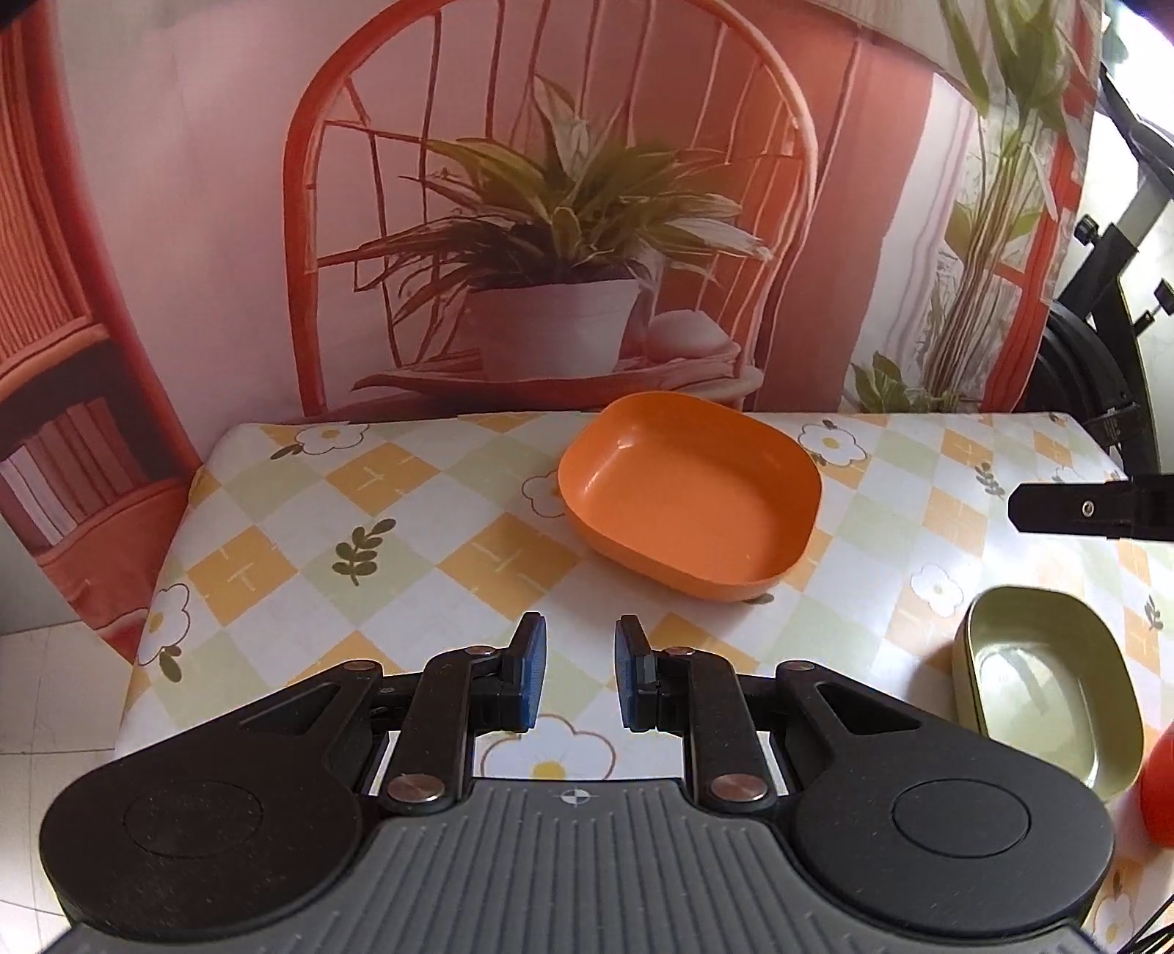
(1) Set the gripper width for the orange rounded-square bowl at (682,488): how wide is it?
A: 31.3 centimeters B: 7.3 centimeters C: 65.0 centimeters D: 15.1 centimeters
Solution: D
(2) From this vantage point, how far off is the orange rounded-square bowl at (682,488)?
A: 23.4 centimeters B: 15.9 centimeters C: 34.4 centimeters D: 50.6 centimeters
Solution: C
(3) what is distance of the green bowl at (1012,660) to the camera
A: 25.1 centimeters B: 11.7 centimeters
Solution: A
